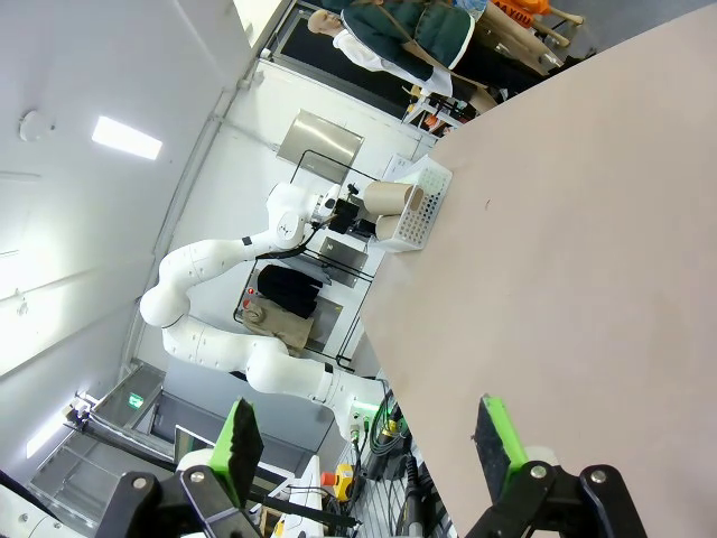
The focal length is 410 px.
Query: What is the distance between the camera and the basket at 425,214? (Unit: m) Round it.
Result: 0.9 m
